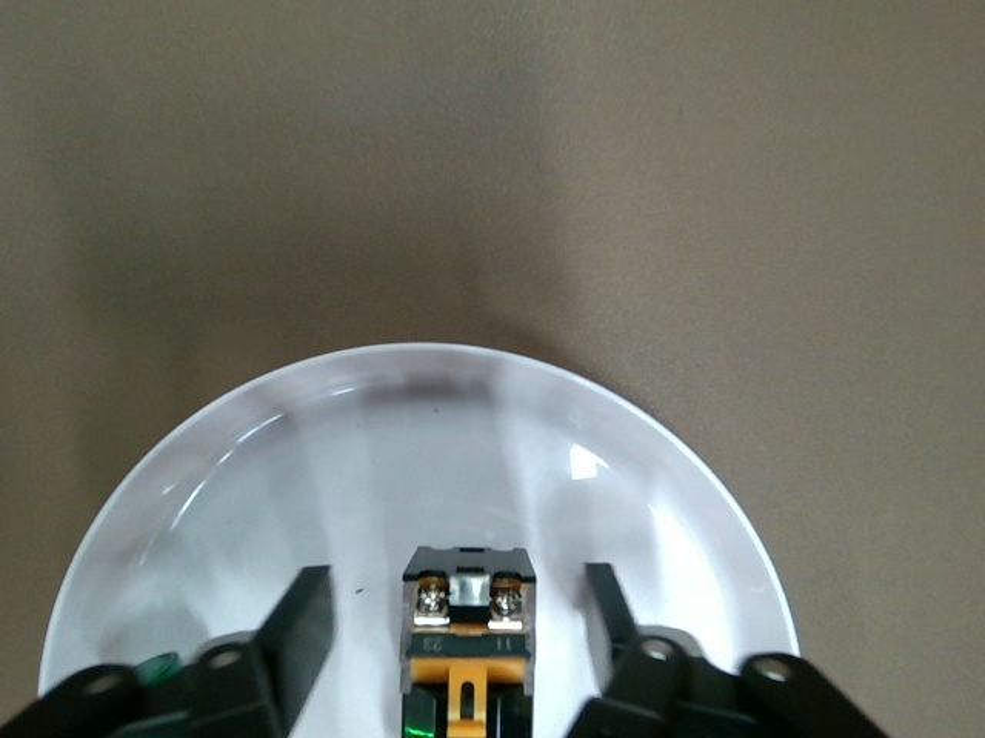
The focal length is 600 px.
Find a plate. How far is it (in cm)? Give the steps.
Position in the image: (357, 457)
Endpoints: (82, 541), (759, 541)
Span in pixels = 759 - 82 = 677 px
True span ≈ 16.2 cm
Distance = focal length · true span / span in pixels = 600 · 16.2 / 677 = 14.4 cm
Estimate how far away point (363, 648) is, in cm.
15.6
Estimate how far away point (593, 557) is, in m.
0.154
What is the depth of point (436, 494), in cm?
15.4
